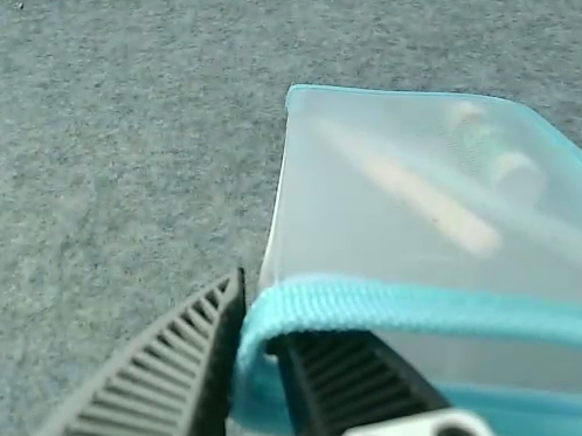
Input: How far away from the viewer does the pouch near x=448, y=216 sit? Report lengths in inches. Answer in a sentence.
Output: From the lens, the pouch near x=448, y=216 is about 8.3 in away.
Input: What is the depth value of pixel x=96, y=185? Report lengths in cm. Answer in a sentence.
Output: The z-distance from the camera to pixel x=96, y=185 is 26.3 cm.
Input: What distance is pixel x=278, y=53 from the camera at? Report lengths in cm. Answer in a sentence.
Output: Measured from the camera, pixel x=278, y=53 is 31.0 cm away.
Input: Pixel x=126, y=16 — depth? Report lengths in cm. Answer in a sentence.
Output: Relative to the camera, pixel x=126, y=16 sits at a depth of 34.6 cm.
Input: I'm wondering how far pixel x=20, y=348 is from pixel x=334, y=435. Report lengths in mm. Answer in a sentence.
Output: The distance from pixel x=334, y=435 to pixel x=20, y=348 is 180 mm.
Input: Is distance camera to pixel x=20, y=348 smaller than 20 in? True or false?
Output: True.
